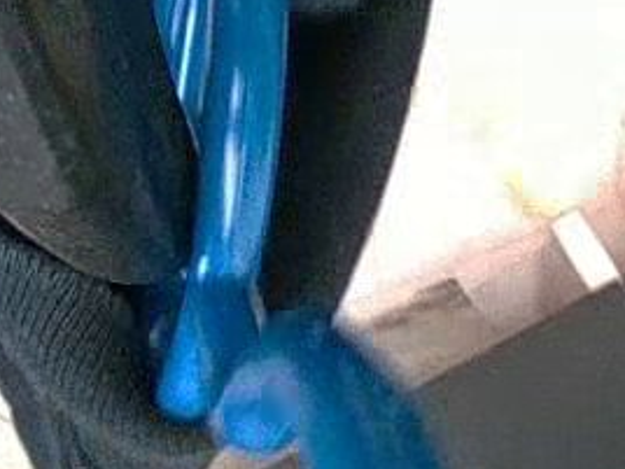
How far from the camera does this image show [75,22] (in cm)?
6.5

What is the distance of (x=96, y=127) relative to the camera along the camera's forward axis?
68 millimetres

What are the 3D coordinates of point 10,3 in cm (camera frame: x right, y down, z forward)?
(-1.9, -1.4, 6.3)

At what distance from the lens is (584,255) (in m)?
1.075

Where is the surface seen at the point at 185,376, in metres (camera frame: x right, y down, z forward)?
(-0.013, 0.015, 0.103)

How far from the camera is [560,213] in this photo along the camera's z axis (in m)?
1.119

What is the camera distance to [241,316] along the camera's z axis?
95 mm

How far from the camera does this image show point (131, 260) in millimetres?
92

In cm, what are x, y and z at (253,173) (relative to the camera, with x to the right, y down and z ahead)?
(-0.5, -0.6, 9.5)

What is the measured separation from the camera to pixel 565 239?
1.104 m

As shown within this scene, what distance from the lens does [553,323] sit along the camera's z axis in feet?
3.343

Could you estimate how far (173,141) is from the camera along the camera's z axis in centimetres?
8.4
